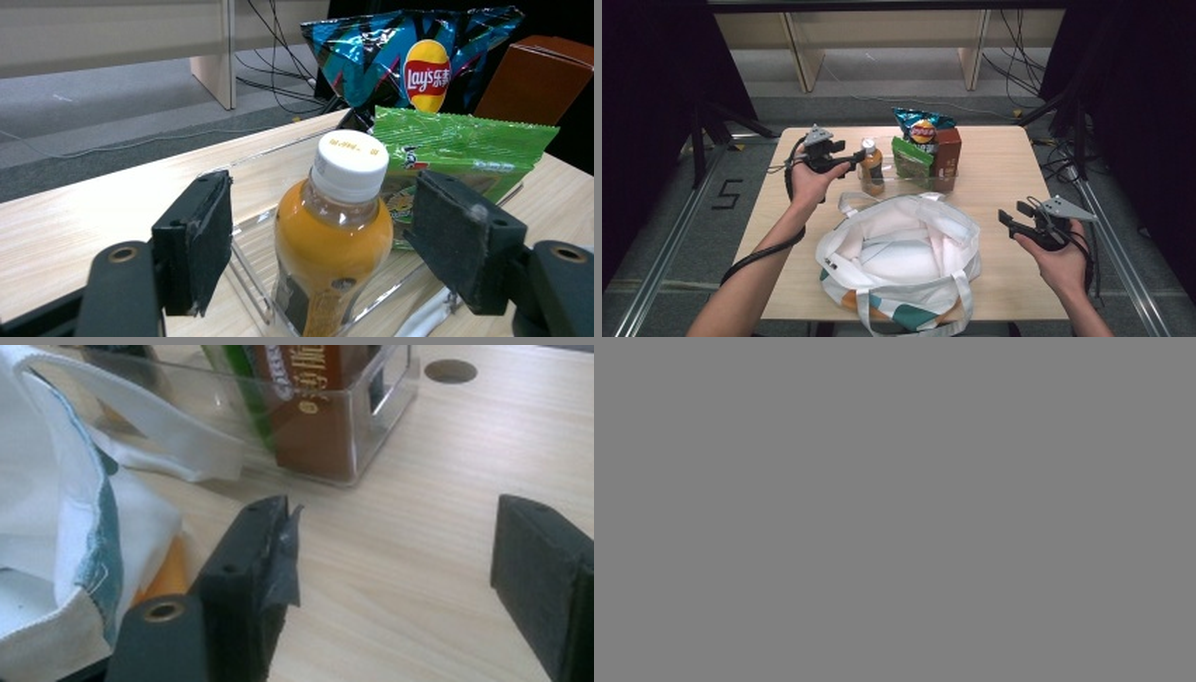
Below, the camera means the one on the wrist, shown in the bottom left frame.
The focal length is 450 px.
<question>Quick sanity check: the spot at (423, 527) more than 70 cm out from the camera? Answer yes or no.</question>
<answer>no</answer>
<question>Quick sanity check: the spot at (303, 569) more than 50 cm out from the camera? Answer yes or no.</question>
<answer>no</answer>
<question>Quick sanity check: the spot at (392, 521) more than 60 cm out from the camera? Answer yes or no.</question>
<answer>no</answer>
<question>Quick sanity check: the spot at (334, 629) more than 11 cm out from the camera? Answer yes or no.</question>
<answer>yes</answer>
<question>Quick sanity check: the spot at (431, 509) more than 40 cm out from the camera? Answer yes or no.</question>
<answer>no</answer>
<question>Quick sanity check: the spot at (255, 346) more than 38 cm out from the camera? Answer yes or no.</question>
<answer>no</answer>
